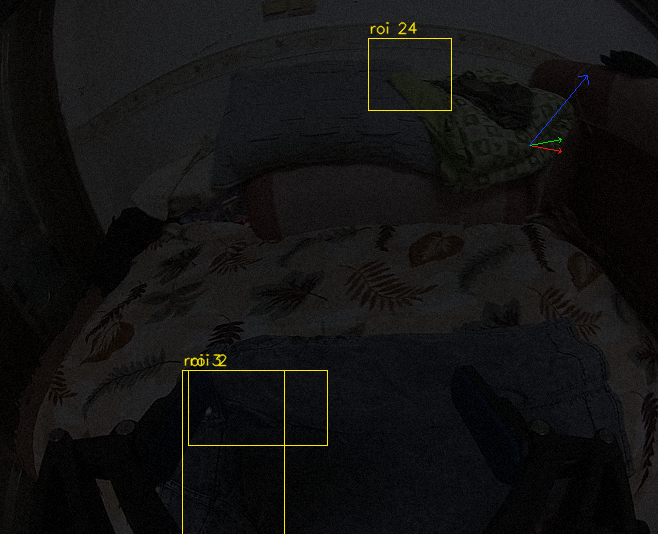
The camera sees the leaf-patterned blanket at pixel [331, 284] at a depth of 54.6 cm.
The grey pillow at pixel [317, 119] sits 62.2 cm from the camera.
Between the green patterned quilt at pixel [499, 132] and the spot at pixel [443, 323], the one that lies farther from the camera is the green patterned quilt at pixel [499, 132].
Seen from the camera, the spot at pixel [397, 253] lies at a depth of 60.9 cm.
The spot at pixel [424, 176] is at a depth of 65.5 cm.
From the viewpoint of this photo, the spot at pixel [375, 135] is 60.8 cm away.
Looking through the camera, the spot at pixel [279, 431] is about 28.2 cm away.
